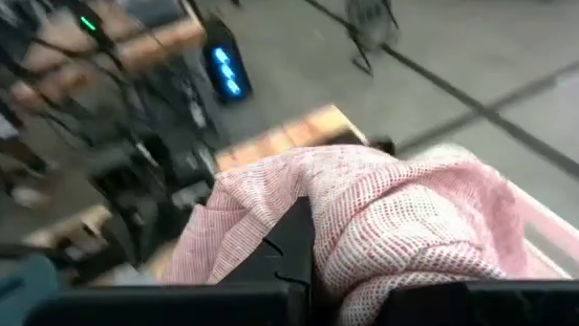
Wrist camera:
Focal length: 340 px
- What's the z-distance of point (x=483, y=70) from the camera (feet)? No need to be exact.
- Maybe 7 feet.
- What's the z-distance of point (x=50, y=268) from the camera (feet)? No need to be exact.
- Maybe 2 feet.
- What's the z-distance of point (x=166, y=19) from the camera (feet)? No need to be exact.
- Maybe 5 feet.
